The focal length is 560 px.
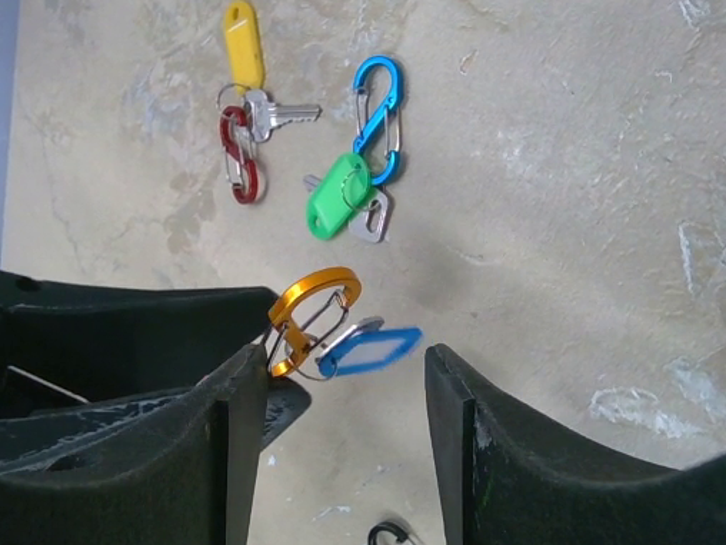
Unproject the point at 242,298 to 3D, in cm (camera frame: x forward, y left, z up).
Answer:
(18.2, 3.9, -0.8)

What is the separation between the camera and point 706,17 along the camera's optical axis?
163mm

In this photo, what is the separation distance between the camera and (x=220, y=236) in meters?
0.317

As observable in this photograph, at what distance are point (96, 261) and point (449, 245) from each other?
1.009 feet

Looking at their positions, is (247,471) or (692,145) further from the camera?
(692,145)

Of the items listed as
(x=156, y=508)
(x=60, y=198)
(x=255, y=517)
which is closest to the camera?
(x=156, y=508)

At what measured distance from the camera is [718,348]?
0.167m

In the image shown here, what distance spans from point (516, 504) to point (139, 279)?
35.8 centimetres

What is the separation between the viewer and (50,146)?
0.452 m

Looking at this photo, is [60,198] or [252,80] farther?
[60,198]

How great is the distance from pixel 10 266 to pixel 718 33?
1.940 feet

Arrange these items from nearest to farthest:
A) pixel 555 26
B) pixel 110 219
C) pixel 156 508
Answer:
1. pixel 156 508
2. pixel 555 26
3. pixel 110 219

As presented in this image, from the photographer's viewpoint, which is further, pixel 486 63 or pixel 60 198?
pixel 60 198

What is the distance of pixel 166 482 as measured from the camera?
67 mm

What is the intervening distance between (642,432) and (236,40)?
0.253 metres

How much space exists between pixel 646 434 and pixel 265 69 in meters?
0.231

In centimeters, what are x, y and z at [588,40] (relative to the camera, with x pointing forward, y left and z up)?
(18.3, -7.2, 7.4)

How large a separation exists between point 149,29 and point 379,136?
0.640ft

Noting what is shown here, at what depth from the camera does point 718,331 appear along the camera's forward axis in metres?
0.167

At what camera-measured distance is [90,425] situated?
0.444 ft

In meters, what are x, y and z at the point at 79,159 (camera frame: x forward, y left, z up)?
(0.422, 0.215, 0.086)

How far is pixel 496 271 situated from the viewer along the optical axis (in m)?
0.211

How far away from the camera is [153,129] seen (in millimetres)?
351
